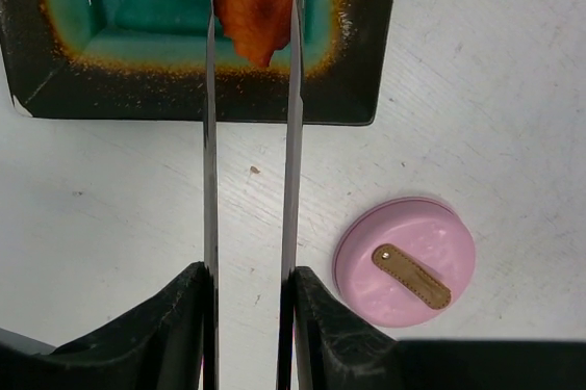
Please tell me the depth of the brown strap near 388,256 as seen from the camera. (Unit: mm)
about 295 millimetres
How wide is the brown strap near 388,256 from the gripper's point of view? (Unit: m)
about 0.019 metres
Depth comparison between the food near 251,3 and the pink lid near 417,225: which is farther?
the pink lid
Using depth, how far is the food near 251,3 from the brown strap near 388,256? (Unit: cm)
about 19.4 centimetres
